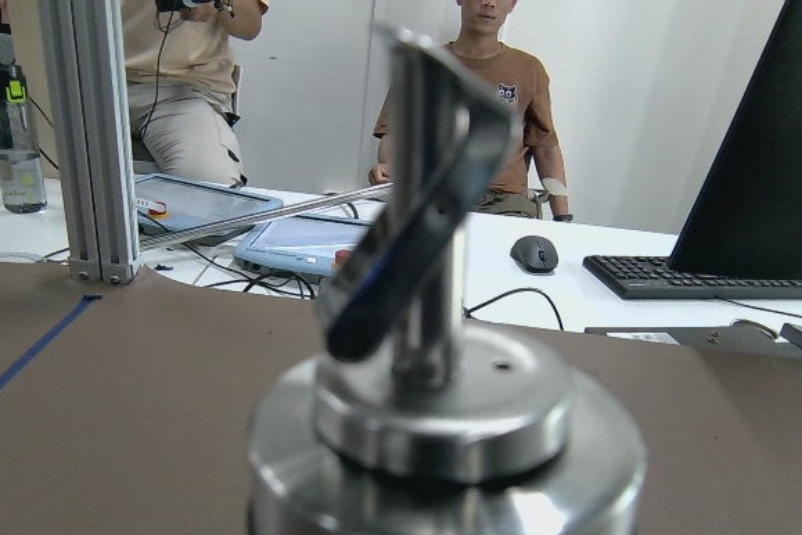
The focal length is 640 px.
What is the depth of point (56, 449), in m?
0.44
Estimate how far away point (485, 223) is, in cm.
125.2
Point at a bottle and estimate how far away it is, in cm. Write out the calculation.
Pixel: (9, 111)
Edges: (0, 64), (28, 212)
Size in pixels = √((28 - 0)² + (212 - 64)²) = 151 px
Physical size ≈ 23.8 cm
Distance from the camera = focal length × physical size / size in pixels = 640 × 23.8 / 151 = 100.9 cm
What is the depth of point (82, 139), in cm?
58.6
